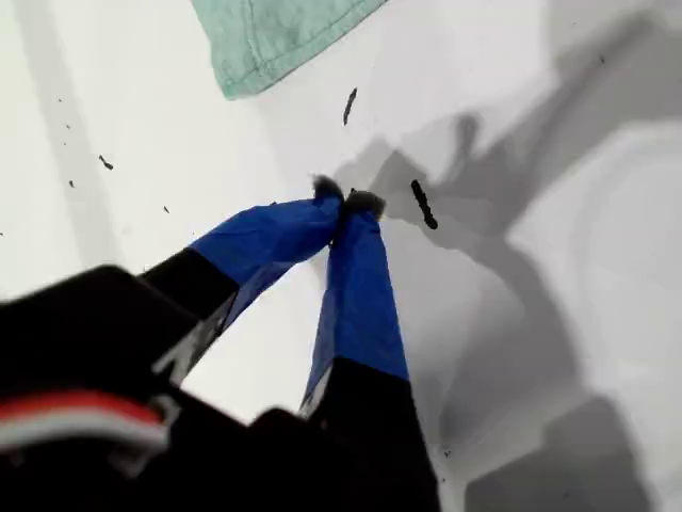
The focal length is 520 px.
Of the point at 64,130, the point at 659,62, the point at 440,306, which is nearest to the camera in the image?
the point at 659,62

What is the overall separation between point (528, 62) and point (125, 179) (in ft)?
0.559

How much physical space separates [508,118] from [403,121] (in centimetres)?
3.1

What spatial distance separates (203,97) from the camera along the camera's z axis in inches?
7.64

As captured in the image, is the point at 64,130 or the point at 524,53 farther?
the point at 64,130

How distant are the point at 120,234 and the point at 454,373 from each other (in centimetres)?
16.2

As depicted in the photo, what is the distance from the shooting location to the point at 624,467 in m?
0.149

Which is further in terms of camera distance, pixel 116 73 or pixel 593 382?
pixel 116 73

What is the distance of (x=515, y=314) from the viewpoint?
0.506 ft

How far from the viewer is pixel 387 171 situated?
0.163m

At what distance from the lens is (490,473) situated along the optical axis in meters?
0.172

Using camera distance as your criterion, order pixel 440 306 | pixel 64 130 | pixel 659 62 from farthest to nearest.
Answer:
1. pixel 64 130
2. pixel 440 306
3. pixel 659 62

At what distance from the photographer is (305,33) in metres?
0.162

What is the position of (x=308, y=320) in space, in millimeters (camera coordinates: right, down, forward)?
(-11, 25, 199)

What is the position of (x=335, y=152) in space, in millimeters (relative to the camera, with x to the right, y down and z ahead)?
(-1, -34, 171)

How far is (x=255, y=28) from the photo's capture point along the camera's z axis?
6.70 inches

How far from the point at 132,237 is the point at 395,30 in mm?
150

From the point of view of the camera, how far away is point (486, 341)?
0.528 ft

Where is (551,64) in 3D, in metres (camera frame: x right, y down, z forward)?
(0.054, -0.048, 0.132)

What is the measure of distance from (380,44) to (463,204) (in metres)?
0.053

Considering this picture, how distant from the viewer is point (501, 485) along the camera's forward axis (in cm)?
17.1
